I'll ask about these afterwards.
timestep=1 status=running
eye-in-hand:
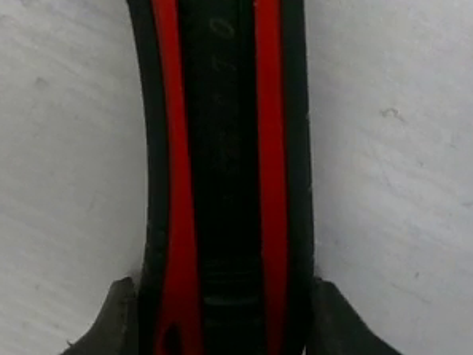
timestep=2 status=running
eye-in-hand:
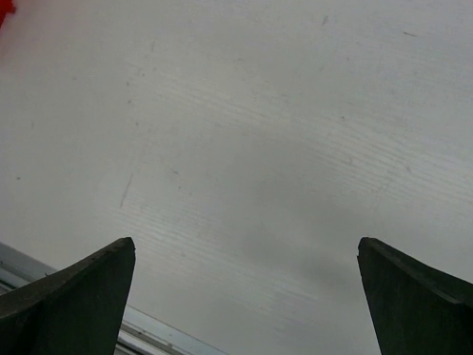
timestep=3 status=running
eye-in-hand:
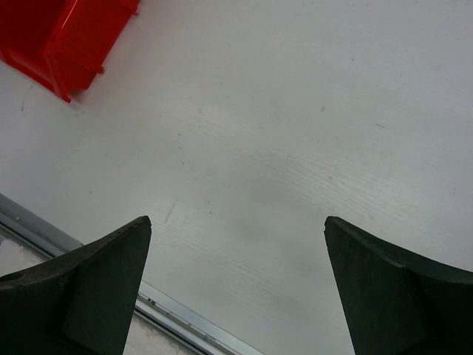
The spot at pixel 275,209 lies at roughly 318 millimetres from the camera.
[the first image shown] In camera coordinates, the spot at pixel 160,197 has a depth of 124 millimetres.
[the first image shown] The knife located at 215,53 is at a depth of 114 millimetres.
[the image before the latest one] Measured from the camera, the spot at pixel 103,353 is 117 millimetres away.
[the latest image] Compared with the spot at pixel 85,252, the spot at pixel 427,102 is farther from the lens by 206 millimetres.
